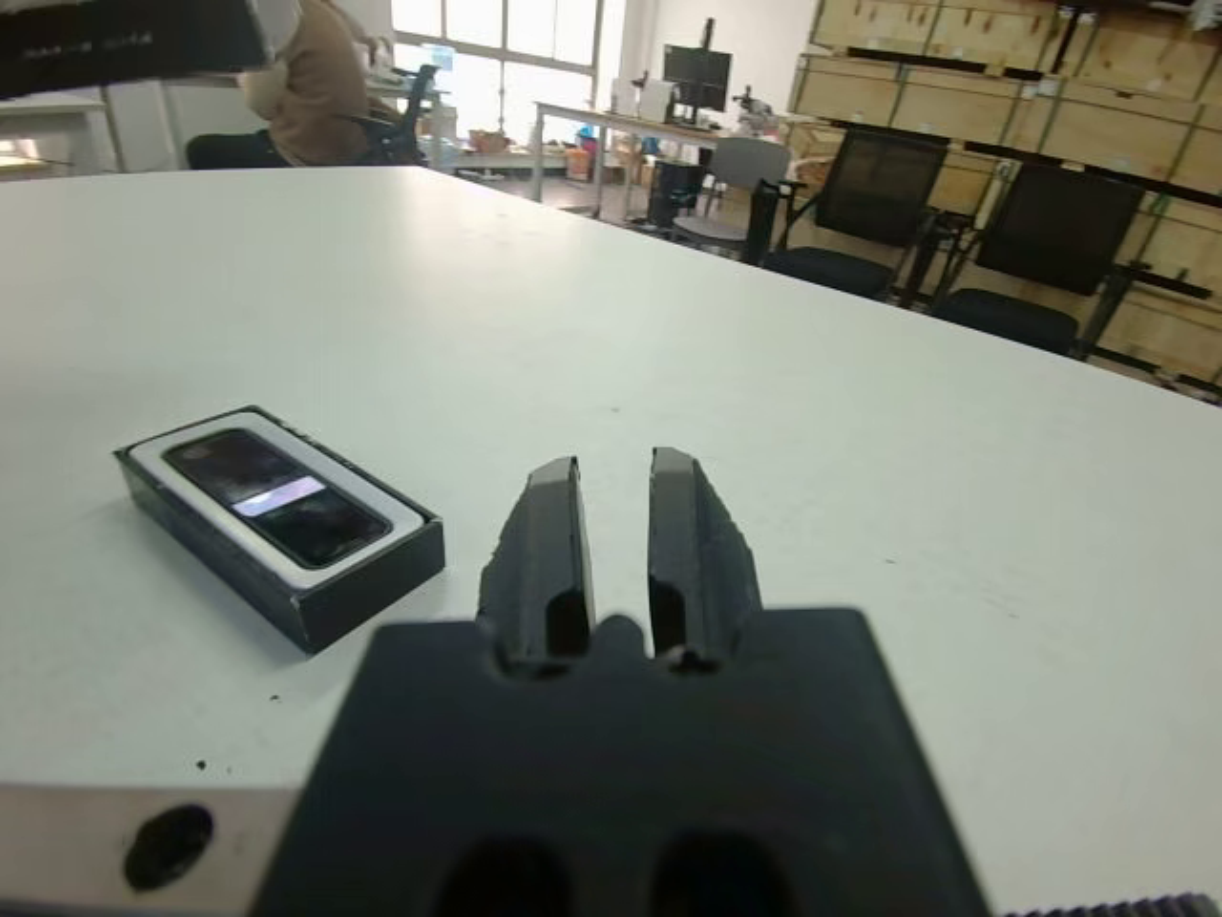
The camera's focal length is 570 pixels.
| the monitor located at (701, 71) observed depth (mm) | 3175 |
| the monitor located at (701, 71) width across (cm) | 38.5 |
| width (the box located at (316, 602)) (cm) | 5.2 |
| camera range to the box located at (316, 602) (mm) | 152 |
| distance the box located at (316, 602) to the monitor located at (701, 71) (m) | 3.881 |
